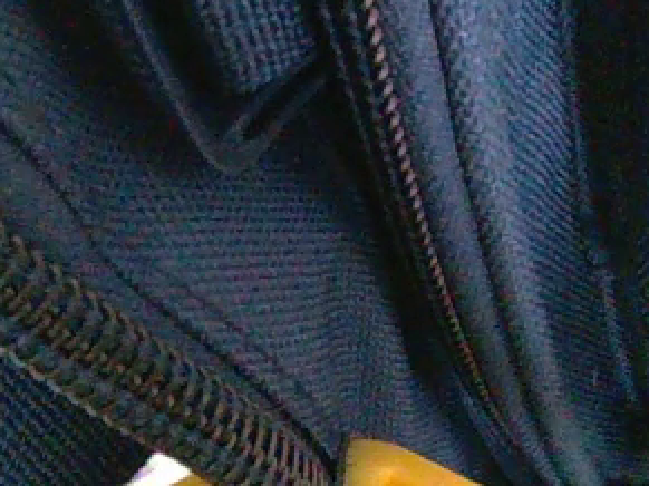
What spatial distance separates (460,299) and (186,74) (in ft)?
0.12

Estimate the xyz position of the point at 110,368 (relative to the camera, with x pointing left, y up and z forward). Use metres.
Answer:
(0.016, -0.010, 0.067)

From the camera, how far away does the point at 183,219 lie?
7.3cm

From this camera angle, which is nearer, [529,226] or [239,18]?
[239,18]

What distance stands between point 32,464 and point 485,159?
5.7 centimetres

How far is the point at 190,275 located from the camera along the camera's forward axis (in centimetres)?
7.4

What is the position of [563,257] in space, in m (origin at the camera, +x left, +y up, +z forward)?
(-0.026, -0.001, 0.095)

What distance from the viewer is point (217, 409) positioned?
0.07 metres

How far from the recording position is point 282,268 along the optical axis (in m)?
0.08

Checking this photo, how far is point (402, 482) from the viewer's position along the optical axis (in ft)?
0.27

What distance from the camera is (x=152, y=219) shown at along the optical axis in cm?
7.1

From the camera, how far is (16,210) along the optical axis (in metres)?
0.06

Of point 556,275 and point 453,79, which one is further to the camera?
point 556,275

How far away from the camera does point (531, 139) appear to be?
0.285ft

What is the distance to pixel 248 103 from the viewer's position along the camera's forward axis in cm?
7.4

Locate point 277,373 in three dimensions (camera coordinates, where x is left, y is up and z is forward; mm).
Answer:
(4, -12, 79)

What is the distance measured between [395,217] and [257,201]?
0.01 metres

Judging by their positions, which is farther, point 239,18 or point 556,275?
point 556,275

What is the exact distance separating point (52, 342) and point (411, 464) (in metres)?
0.04
